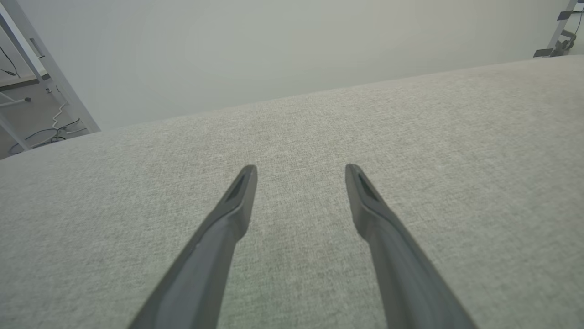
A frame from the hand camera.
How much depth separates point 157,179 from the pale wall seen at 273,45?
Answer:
29.6 centimetres
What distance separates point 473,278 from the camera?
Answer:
9.3 centimetres
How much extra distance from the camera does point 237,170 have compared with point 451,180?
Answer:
3.0 centimetres
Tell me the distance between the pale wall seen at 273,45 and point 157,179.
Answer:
39.2 centimetres
